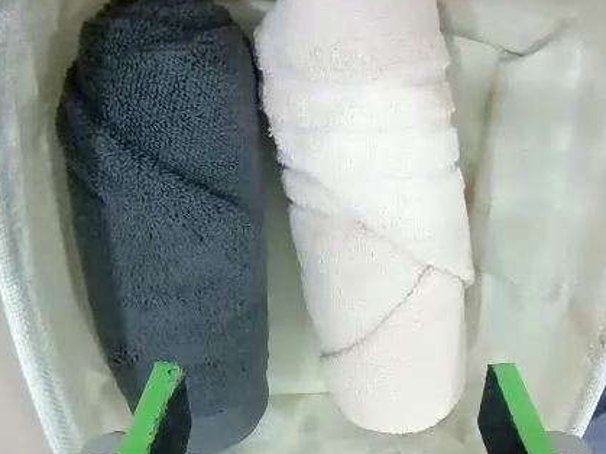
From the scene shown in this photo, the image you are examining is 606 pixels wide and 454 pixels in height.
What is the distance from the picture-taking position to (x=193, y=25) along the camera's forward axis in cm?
16.7

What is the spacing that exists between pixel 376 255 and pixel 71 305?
0.12 meters

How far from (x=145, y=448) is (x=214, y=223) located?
0.10 meters

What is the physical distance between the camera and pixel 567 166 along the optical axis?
0.22m

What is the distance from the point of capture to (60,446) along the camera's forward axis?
0.554ft

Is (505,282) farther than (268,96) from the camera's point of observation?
Yes

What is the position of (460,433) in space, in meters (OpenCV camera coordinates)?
(0.096, 0.127, 0.296)

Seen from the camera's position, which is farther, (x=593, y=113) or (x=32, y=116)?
(x=593, y=113)

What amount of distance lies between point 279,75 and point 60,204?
0.297 ft

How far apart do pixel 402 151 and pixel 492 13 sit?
87mm

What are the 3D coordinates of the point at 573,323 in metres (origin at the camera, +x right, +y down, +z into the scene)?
(0.126, 0.044, 0.219)

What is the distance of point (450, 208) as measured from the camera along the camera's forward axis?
0.663 ft

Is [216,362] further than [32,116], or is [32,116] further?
[216,362]

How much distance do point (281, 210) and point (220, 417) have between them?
0.11 metres

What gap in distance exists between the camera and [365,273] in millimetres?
208

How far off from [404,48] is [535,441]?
5.19 inches

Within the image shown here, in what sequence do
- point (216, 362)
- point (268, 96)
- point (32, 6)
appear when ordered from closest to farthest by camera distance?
point (32, 6)
point (268, 96)
point (216, 362)

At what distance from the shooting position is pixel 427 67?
0.585 feet

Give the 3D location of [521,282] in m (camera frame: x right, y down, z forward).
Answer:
(0.113, 0.028, 0.254)

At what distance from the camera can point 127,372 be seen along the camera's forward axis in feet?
0.68

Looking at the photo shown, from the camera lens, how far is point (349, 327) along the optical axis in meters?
0.22

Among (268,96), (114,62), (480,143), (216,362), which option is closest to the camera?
(114,62)

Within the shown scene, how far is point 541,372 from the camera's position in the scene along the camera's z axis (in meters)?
0.24
